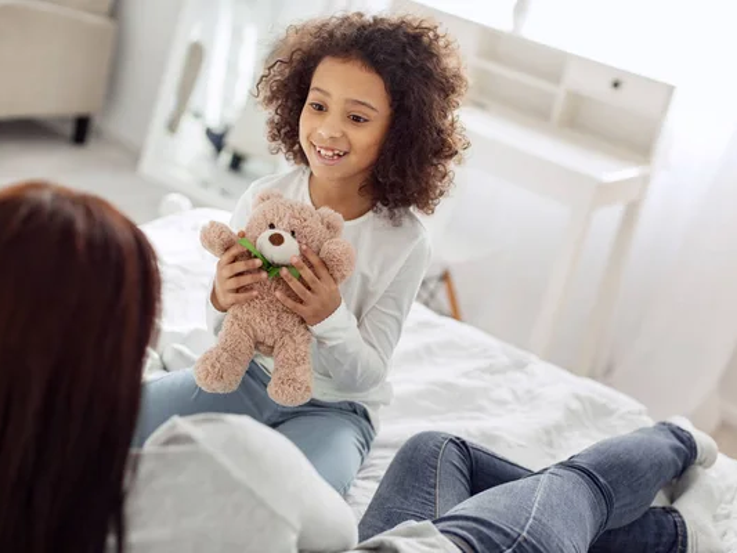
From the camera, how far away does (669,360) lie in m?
2.53

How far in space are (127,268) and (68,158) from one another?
2.68 metres

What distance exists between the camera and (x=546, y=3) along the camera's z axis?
2.61 meters

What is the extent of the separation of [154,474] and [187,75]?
2575 millimetres

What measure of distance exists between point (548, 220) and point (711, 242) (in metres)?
0.45

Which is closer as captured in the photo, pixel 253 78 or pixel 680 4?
pixel 680 4

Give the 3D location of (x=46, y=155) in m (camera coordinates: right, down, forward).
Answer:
(-1.02, -0.38, 3.18)

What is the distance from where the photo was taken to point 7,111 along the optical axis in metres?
3.10

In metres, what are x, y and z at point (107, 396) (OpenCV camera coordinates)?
(-0.18, 0.08, 0.70)

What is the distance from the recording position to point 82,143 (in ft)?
11.2

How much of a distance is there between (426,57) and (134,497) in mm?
815

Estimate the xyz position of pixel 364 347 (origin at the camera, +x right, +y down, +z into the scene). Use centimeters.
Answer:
(-1, 9, 129)

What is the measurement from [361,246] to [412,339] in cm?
48

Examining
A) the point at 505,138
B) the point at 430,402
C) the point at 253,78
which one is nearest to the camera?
the point at 430,402

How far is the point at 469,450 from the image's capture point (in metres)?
1.34

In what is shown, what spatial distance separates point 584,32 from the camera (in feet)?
8.43

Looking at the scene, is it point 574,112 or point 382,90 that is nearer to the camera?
point 382,90

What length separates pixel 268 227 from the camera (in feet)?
4.20

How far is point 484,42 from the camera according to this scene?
262cm

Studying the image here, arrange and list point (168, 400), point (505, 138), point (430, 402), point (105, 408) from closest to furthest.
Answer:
point (105, 408) → point (168, 400) → point (430, 402) → point (505, 138)

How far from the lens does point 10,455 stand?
68cm

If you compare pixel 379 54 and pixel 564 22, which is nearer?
pixel 379 54

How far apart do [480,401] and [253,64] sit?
1764mm
